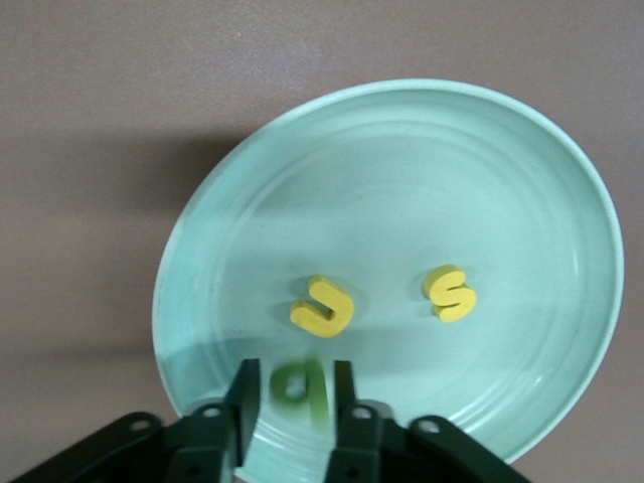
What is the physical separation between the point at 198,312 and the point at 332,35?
0.411 feet

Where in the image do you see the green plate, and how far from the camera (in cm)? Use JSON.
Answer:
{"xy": [422, 180], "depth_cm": 16.6}

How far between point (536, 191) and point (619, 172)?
4.8 cm

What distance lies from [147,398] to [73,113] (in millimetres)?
133

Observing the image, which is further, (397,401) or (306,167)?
(397,401)

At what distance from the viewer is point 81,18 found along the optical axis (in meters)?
0.140

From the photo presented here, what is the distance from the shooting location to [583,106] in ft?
0.554

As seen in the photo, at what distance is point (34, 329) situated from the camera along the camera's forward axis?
17.3 cm

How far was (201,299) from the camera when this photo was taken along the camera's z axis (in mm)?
165

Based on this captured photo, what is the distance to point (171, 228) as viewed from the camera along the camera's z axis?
6.55 inches

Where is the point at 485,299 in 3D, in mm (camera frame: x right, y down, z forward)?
(77, 27, 187)

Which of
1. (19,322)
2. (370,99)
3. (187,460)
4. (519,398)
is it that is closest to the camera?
(187,460)

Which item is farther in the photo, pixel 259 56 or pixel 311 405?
pixel 311 405

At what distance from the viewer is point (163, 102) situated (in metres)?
0.151

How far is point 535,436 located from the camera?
19.1 centimetres

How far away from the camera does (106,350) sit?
7.07 inches

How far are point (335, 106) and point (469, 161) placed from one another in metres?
0.064

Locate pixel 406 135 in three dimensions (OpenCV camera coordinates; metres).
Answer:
(0.033, -0.044, 0.157)
